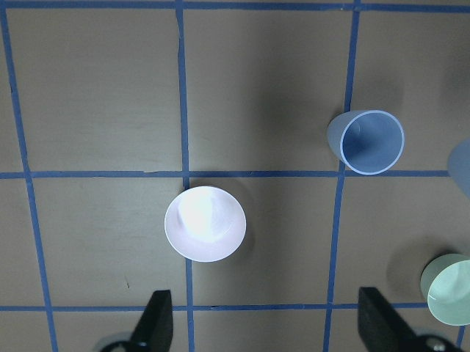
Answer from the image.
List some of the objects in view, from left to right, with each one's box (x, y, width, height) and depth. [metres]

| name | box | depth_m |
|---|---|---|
| white bowl | [164, 186, 82, 77] | 0.534 |
| blue cup | [328, 110, 77, 65] | 0.481 |
| light green cup | [421, 254, 49, 72] | 0.577 |

